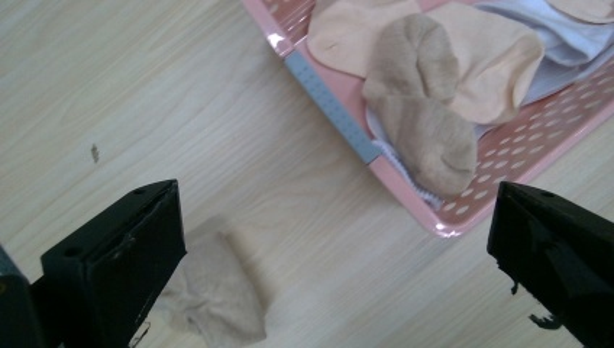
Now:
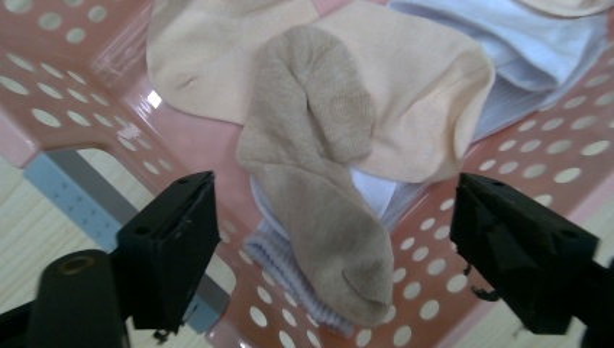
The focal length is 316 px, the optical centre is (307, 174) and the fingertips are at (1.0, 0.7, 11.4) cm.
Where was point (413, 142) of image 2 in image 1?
[484, 95]
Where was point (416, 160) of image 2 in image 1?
[485, 107]
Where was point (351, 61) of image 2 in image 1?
[447, 37]
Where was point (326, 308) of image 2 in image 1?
[423, 189]
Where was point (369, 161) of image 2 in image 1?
[452, 106]
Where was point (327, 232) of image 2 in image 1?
[434, 129]
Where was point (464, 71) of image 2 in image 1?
[522, 50]
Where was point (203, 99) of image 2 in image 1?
[340, 58]
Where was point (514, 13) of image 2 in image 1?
[559, 19]
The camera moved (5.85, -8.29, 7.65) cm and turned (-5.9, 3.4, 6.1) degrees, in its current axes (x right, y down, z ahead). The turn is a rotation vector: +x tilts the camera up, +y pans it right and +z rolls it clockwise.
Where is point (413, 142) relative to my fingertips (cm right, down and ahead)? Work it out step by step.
In image 1: (484, 95)
Lens distortion: small
Without the rotation = (484, 95) rotated by (5.9, -3.4, -6.1) degrees = (455, 45)
Parallax in y = 45 - 142 = -97 px
Pixels from centre = 45 - 174 = -129 px
Depth = (focal length * move down - pixels from centre * move ahead) / parallax = (316 * (-8.29) - (-129) * 7.65) / (-97) = (-2619.64 - (-986.85)) / (-97) = -1632.79 / (-97) = 16.8 cm
Right of the camera = (x - centre x) * depth / focal length = (413 - 307) * 16.8 / 316 = 5.6 cm
Down from the camera = (y - centre y) * depth / focal length = (142 - 174) * 16.8 / 316 = -1.7 cm
From the fingertips = (right, down, depth) - fingertips = (5.6, -1.7, 16.8) - (1.0, 0.7, 11.4) = (4.6, -2.4, 5.4) cm
Is that point where the fingertips would close? no
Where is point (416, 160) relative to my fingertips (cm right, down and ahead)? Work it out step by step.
In image 1: (485, 107)
Lens distortion: small
Without the rotation = (485, 107) rotated by (5.9, -3.4, -6.1) degrees = (456, 57)
Parallax in y = 57 - 160 = -103 px
Pixels from centre = 57 - 174 = -117 px
Depth = (focal length * move down - pixels from centre * move ahead) / parallax = (316 * (-8.29) - (-117) * 7.65) / (-103) = (-2619.64 - (-895.05)) / (-103) = -1724.59 / (-103) = 16.7 cm
Right of the camera = (x - centre x) * depth / focal length = (416 - 307) * 16.7 / 316 = 5.8 cm
Down from the camera = (y - centre y) * depth / focal length = (160 - 174) * 16.7 / 316 = -0.7 cm
From the fingertips = (right, down, depth) - fingertips = (5.8, -0.7, 16.7) - (1.0, 0.7, 11.4) = (4.8, -1.4, 5.3) cm
Is that point where the fingertips would close? no
